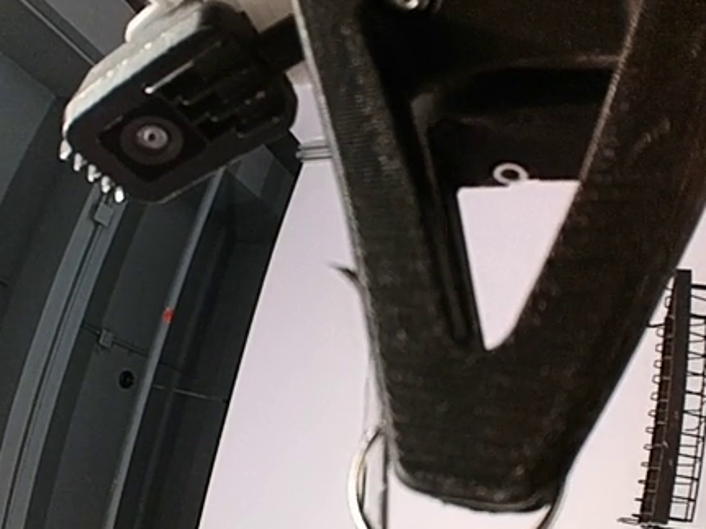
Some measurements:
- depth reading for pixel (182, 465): 3.1 metres
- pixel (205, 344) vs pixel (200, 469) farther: Pixel (205, 344)
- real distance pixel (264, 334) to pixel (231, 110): 0.9 metres
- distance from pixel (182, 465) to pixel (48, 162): 1.9 metres
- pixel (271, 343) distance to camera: 0.9 metres
